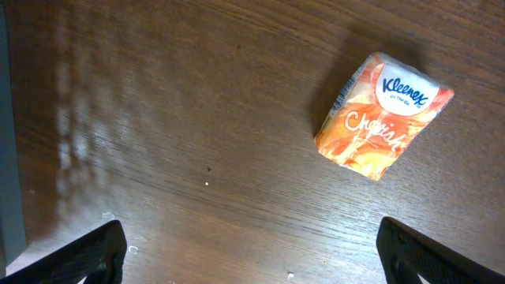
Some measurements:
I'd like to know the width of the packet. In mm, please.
76 mm
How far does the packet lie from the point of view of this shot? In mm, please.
159 mm
